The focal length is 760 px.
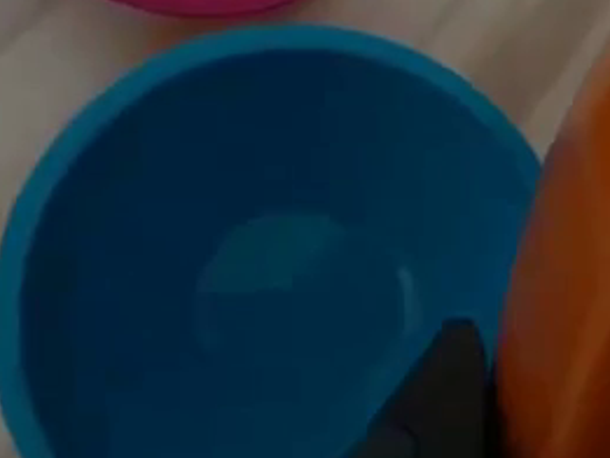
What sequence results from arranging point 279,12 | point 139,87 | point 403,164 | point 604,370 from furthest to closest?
point 279,12 → point 403,164 → point 139,87 → point 604,370

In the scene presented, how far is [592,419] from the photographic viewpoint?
58 millimetres

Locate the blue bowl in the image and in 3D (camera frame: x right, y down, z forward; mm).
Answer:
(258, 276), at (-15, 16, 263)

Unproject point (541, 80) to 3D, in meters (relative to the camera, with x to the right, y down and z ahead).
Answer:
(0.093, -0.059, 0.288)

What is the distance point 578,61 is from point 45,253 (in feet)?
0.679

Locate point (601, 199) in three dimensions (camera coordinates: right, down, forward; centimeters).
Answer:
(2.6, -0.3, 6.3)

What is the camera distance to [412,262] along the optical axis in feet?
0.872

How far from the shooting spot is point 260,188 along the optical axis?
0.251 metres

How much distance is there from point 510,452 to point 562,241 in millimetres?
21

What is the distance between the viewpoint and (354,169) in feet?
0.827

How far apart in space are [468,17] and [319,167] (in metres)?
0.092

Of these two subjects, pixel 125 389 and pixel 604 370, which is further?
pixel 125 389

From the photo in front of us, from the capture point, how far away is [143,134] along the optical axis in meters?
0.212

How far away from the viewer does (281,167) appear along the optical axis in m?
0.249

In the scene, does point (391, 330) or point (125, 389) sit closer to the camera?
point (125, 389)

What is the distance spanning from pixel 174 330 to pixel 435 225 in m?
0.090

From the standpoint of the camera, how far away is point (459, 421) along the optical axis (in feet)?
0.237

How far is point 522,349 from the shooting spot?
2.89 inches
